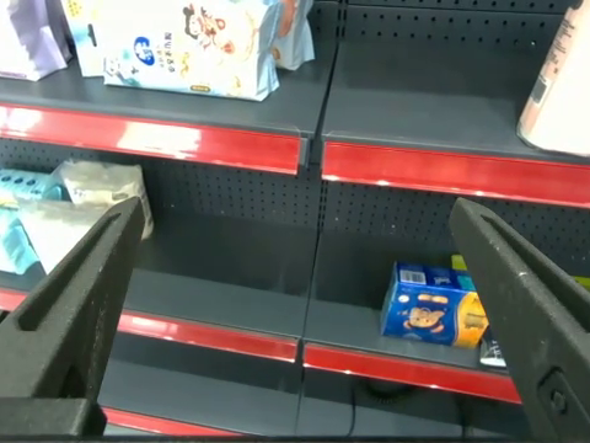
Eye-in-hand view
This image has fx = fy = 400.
Query: What's nearer the camera in this picture, the blue carton located at 433,302 or the point at 230,372?
Result: blue carton located at 433,302
Query: Determine the distance from the point at 497,176 to the point at 349,379. Answer in millimetres. Roughly is fine. Digits only.
Result: 799
Query: quick q: the point at 497,176 under 570 mm from the cam? Answer yes or no.
Result: yes
